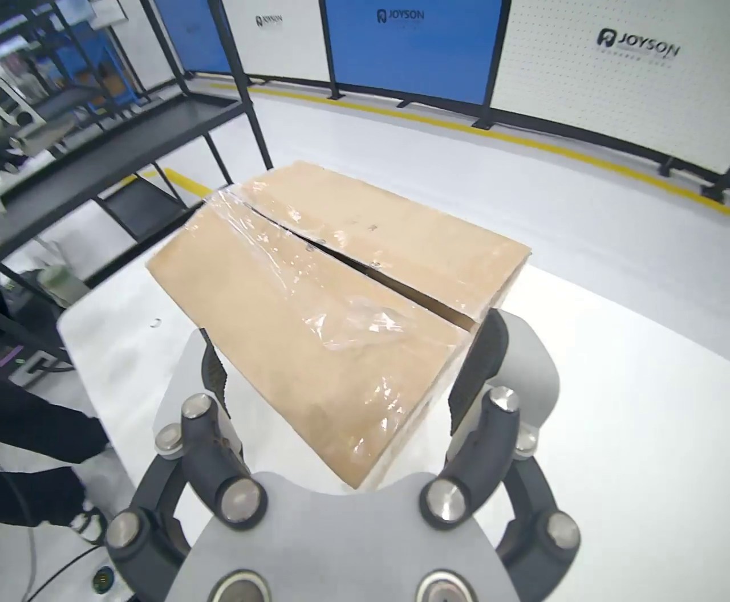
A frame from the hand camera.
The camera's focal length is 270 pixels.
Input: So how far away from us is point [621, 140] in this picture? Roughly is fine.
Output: Roughly 1.5 m from the viewpoint.
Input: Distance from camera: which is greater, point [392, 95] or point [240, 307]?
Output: Point [392, 95], it's more distant.
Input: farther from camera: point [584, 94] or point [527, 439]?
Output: Point [584, 94] is farther.
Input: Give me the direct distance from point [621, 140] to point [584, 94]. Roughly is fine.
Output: Roughly 0.4 m.
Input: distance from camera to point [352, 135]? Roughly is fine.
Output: Roughly 2.1 m.
